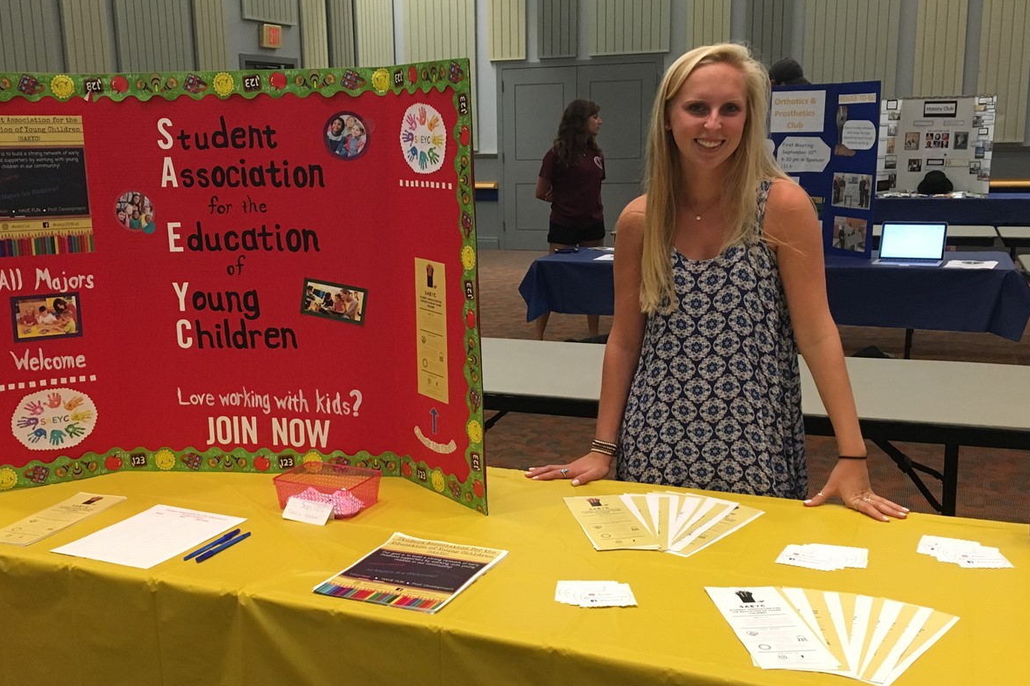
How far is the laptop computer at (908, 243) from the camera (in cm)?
504.7
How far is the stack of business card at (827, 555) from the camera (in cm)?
147.9
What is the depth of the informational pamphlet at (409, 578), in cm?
146.0
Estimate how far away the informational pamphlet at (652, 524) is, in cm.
165.0
